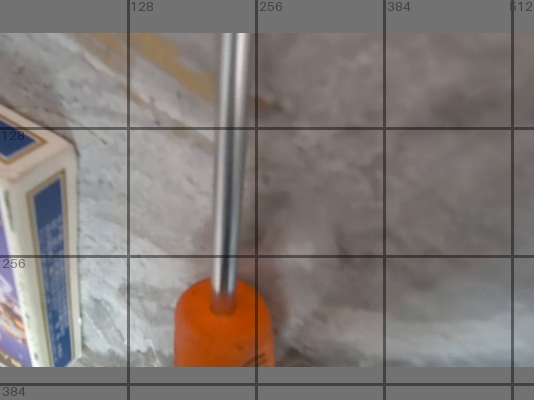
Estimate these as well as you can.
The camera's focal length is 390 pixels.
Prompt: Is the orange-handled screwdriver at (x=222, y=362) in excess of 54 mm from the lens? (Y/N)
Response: Y.

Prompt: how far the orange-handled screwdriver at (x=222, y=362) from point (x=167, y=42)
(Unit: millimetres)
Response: The distance is about 52 mm.

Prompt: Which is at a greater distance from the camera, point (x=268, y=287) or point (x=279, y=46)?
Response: Probably point (x=268, y=287).

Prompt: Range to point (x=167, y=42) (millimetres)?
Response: Approximately 61 mm.

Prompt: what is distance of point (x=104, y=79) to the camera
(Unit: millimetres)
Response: Roughly 67 mm from the viewpoint.

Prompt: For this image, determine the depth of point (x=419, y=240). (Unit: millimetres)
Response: Maybe 64 mm.

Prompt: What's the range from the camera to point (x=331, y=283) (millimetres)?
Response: It's roughly 74 mm from the lens.

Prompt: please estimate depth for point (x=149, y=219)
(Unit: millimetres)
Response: Its depth is about 82 mm.

